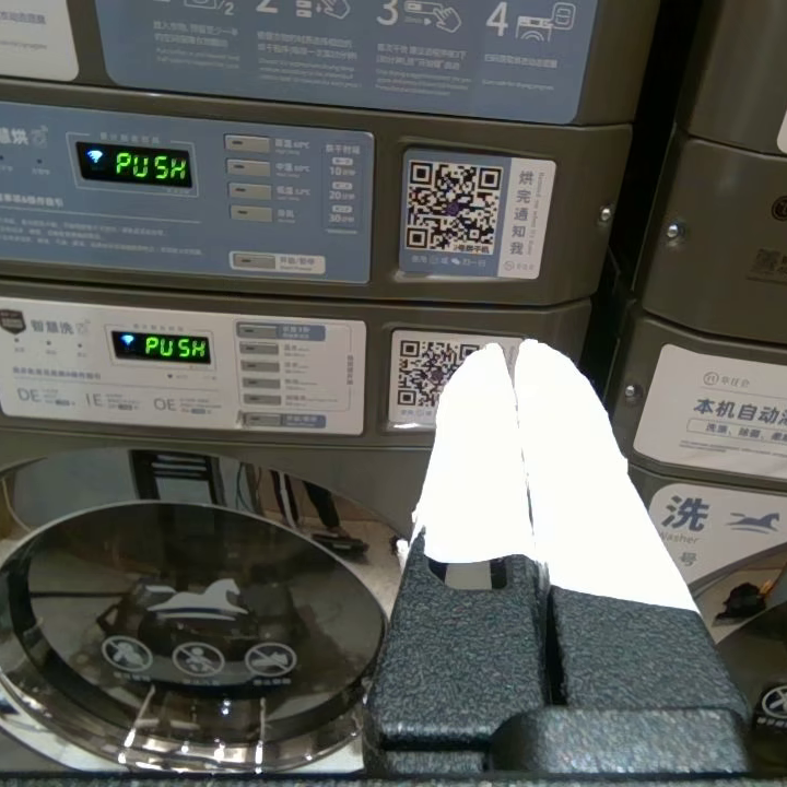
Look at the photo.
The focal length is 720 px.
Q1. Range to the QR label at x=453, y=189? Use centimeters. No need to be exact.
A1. 48cm, roughly.

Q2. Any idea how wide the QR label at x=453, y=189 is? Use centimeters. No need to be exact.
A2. Something like 6cm.

